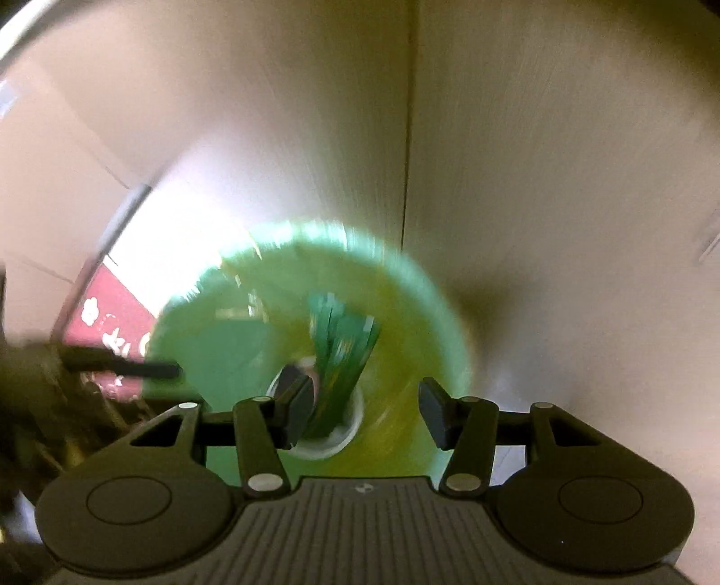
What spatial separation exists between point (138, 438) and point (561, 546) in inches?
3.61

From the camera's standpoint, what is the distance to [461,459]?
0.065 metres

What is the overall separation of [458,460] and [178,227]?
105.5cm

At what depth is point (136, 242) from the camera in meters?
0.920

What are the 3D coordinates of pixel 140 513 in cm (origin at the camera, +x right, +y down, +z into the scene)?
(-3.9, 3.6, 4.0)

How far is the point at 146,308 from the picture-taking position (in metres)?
0.867

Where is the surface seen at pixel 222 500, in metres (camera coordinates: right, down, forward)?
(-0.025, 0.035, 0.049)

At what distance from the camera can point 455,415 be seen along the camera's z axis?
9.3cm

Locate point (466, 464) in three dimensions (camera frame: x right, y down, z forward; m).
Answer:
(0.021, 0.033, 0.063)

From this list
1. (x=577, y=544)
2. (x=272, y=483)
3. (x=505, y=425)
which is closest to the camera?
(x=577, y=544)

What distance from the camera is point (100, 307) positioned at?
0.880 metres

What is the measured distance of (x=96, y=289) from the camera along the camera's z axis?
89.7 centimetres

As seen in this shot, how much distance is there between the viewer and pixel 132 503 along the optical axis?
4.2 centimetres

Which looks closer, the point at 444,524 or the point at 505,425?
the point at 444,524

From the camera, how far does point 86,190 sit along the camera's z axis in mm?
752

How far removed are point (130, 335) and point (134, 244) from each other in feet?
1.011

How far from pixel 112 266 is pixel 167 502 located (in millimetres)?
1219

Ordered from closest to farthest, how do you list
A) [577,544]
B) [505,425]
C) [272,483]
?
[577,544] → [272,483] → [505,425]

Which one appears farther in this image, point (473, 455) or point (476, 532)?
point (473, 455)

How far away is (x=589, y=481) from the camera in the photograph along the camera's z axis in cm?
5.0

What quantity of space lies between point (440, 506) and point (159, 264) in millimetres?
1074

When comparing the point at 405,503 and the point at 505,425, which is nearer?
the point at 405,503

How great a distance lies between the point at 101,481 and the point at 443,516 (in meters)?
0.065
